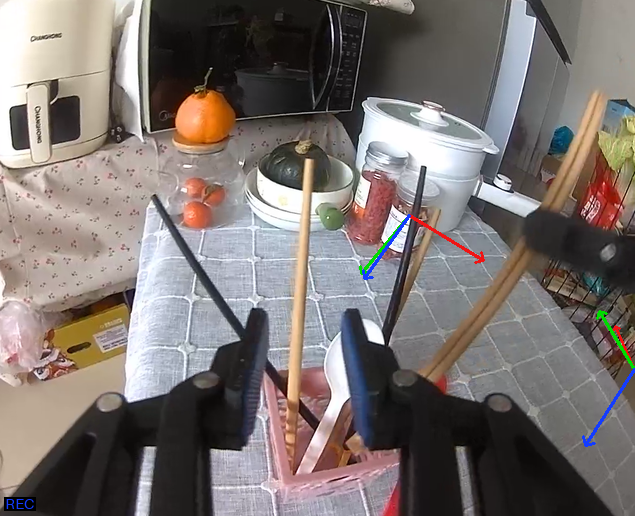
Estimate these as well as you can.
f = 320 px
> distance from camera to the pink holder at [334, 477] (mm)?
143 millimeters
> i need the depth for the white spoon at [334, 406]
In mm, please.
188 millimeters
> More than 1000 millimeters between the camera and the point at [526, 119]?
no
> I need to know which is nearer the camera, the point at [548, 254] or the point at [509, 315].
the point at [548, 254]
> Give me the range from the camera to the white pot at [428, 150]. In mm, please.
419 millimeters
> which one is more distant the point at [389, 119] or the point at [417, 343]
the point at [389, 119]
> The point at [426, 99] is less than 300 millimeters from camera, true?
no
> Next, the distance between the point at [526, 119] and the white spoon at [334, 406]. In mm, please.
800 millimeters
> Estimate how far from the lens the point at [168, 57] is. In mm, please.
367 millimeters
